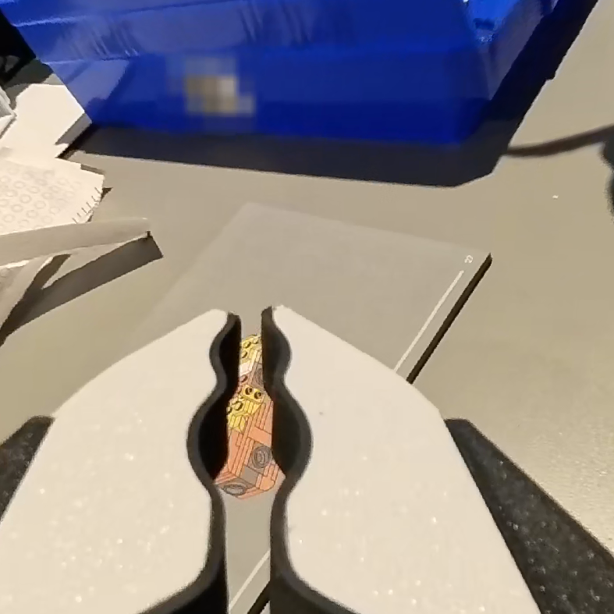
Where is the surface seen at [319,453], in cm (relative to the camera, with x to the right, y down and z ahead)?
(0.1, 2.1, 8.7)

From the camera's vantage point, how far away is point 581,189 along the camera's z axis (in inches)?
10.16

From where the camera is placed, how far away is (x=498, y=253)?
9.81 inches

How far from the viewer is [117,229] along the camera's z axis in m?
0.308

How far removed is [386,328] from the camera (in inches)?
9.32

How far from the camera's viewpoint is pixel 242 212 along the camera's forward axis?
31.4 centimetres

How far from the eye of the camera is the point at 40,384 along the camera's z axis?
0.921 feet

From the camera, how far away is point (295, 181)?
0.322 metres

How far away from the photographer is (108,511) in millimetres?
75

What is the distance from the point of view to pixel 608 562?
0.242ft
